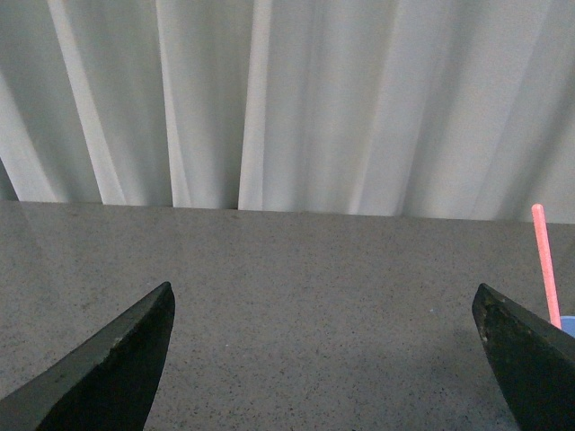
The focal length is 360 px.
Q: Can you tell if the spot at [227, 224] is more than 48 inches away from the camera? Answer yes or no.
A: no
Q: Can you tell if the spot at [214, 192] is more than 60 inches away from the camera? Answer yes or no.
A: no
Q: Can you tell if the spot at [440, 180] is more than 20 inches away from the camera? Answer yes or no.
A: yes
Q: Can you tell if the spot at [420, 201] is more than 20 inches away from the camera? Answer yes or no.
A: yes
Q: Can you tell if the spot at [275, 309] is more than 10 inches away from the camera? Answer yes or no.
A: yes
Q: Can you tell if the spot at [224, 134] is more than 20 inches away from the camera? Answer yes or no.
A: yes
